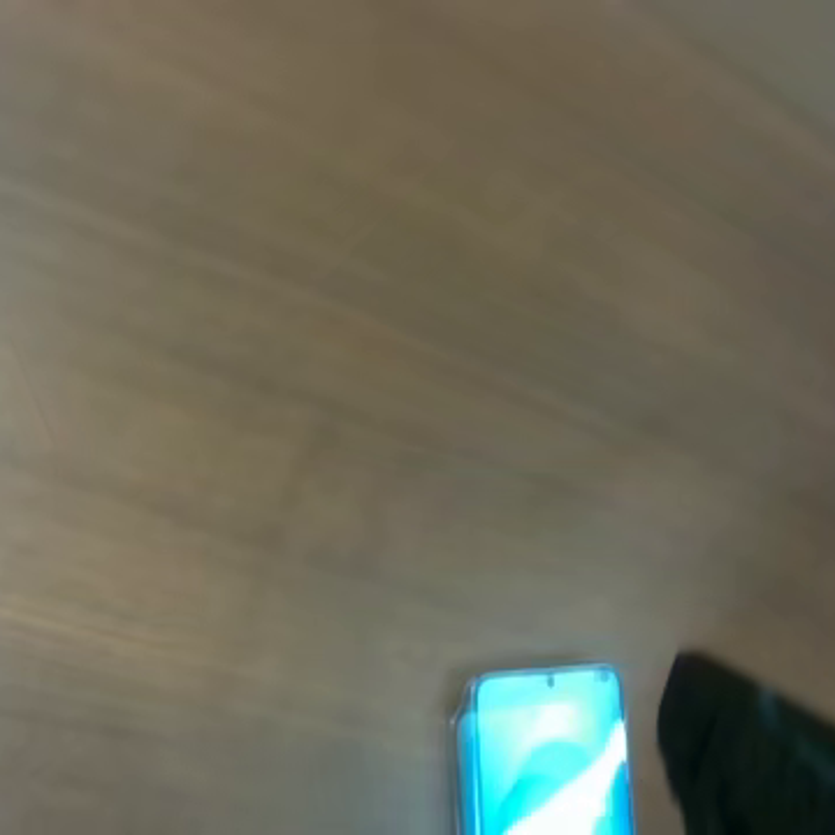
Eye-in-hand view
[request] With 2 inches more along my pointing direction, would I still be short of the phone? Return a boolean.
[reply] True
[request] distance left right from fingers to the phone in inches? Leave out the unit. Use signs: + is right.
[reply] 3.3
